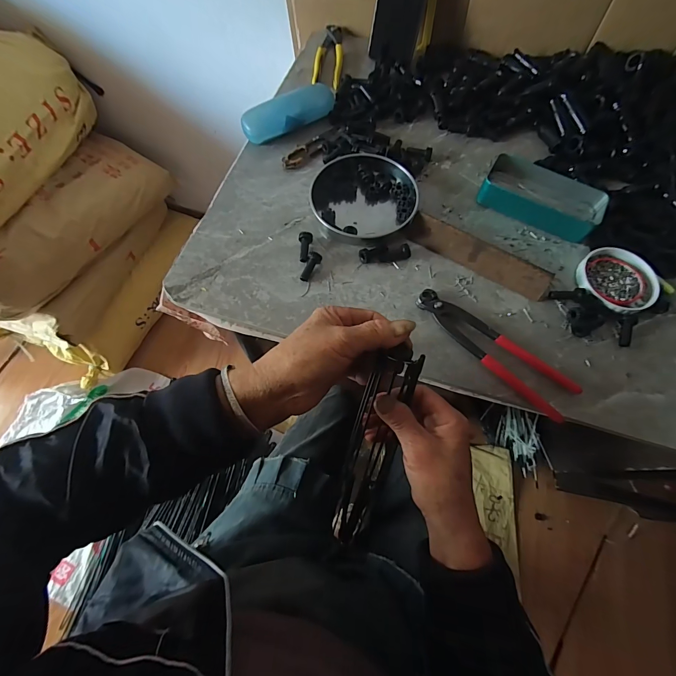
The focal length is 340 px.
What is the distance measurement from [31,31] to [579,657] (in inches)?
87.56

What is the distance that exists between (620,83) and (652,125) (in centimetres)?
8.1

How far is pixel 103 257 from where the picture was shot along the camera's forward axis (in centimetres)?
100.6

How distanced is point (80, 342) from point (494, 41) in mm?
1231

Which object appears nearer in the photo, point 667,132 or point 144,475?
point 144,475

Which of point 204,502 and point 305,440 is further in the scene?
point 204,502

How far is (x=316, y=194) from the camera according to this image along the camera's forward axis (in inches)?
18.67

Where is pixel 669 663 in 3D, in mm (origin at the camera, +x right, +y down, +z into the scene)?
(919, 902, 952)

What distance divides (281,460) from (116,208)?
90.1 centimetres

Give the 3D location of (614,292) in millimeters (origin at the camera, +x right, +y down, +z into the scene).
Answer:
(339, -56, 421)

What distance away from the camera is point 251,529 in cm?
46.6

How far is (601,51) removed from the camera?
0.554 metres

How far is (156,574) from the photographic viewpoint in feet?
1.154

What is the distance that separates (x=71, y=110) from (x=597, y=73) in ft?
3.847

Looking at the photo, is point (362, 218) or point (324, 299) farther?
point (362, 218)

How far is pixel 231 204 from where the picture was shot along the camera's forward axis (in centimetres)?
48.0

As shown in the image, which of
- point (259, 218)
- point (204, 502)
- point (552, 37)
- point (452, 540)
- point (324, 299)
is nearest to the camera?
point (452, 540)

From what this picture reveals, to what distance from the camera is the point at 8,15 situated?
89.6 cm

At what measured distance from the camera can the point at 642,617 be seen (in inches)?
38.90

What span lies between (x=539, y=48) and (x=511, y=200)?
357 mm

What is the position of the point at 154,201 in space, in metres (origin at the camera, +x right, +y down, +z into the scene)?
(-0.595, -0.442, 1.111)

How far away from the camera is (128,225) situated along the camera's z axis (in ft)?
3.497

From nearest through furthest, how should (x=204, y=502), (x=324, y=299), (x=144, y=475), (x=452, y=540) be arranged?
(x=144, y=475)
(x=452, y=540)
(x=324, y=299)
(x=204, y=502)
